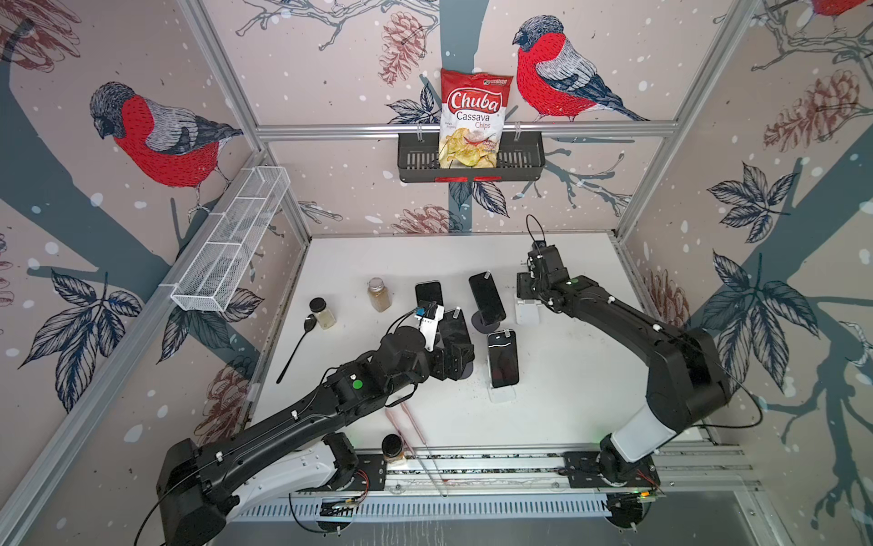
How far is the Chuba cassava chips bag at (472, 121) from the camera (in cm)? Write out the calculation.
Opposite edges: (440, 118), (503, 124)
True size ≈ 16.7 cm
Apparent size = sqrt((503 - 440)^2 + (124 - 118)^2) = 63 px
Focal length ≈ 330 px
Distance = focal length * true size / apparent size = 330 * 16.7 / 63 = 87.5 cm
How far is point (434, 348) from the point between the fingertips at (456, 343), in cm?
10.3
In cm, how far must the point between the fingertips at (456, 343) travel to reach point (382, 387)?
22.6
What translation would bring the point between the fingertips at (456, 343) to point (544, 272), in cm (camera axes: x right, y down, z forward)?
18.9, -15.7, -1.3
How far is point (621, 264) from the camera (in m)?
1.17
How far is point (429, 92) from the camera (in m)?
0.90
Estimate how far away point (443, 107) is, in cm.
86.0
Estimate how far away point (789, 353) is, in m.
0.66
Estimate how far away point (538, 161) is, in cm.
94.5
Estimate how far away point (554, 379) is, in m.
0.89
